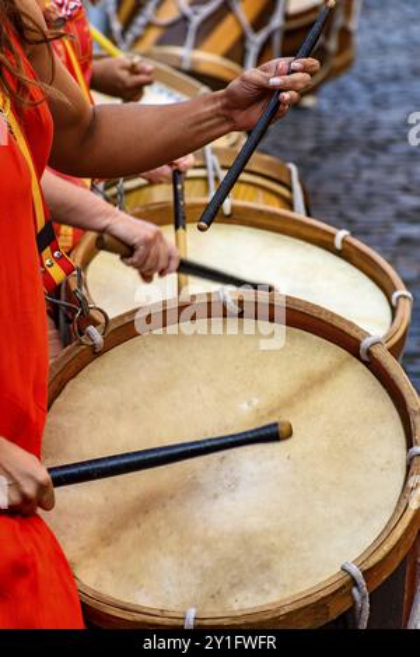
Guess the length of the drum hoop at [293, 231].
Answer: 1.6 ft
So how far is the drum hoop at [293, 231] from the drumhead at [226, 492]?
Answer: 2.2 ft
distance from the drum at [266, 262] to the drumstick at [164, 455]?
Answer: 2.4 ft
